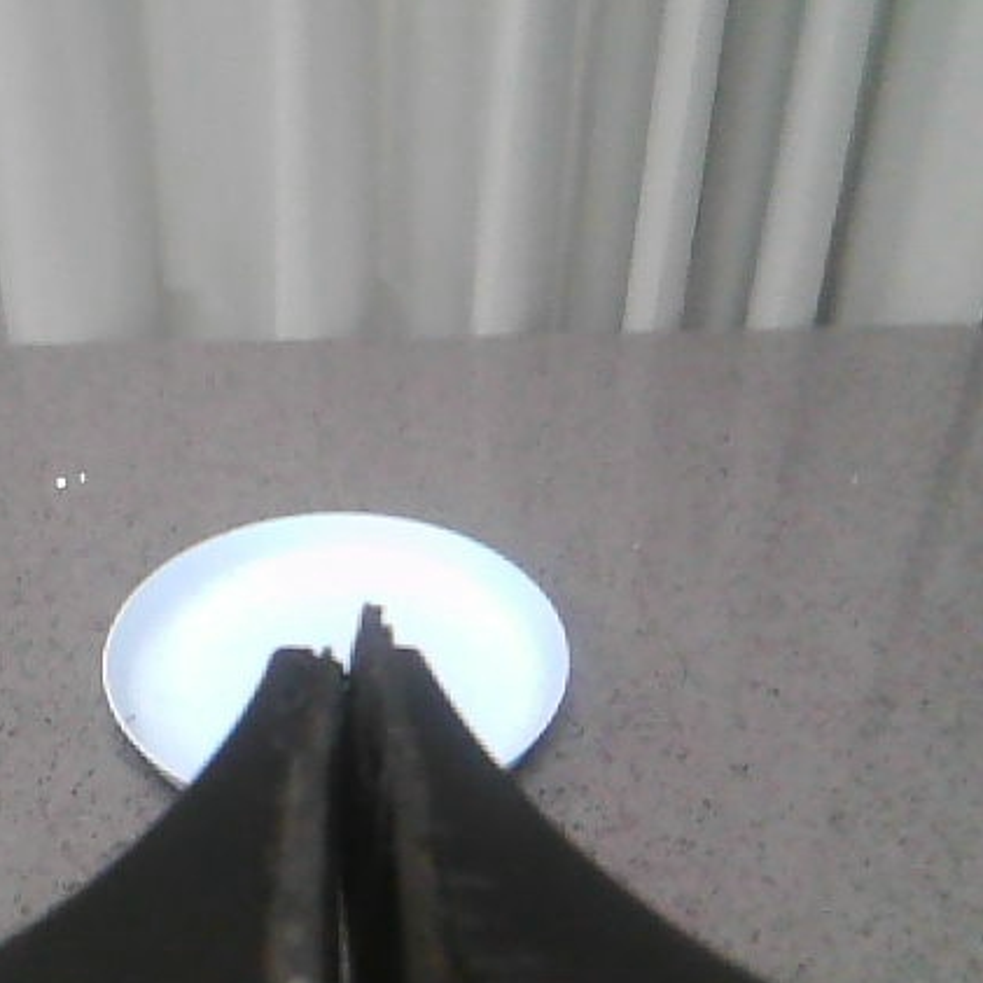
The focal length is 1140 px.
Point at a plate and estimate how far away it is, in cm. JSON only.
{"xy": [246, 603], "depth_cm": 50.8}
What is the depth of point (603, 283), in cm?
77.8
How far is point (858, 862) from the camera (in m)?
0.385
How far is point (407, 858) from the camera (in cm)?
8.1
